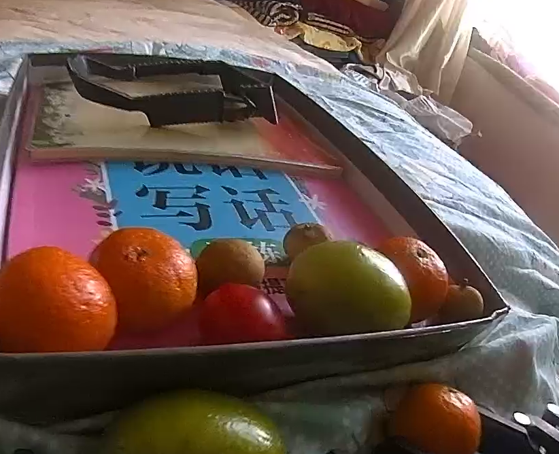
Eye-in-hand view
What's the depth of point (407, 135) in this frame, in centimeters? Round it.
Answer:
50 centimeters
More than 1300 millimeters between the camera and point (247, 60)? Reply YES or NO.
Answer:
NO
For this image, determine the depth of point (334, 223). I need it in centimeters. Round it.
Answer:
25 centimeters
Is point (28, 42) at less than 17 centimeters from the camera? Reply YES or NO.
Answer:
NO
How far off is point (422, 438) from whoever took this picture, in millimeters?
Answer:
140 millimeters
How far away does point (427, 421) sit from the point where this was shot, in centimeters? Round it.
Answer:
14 centimeters
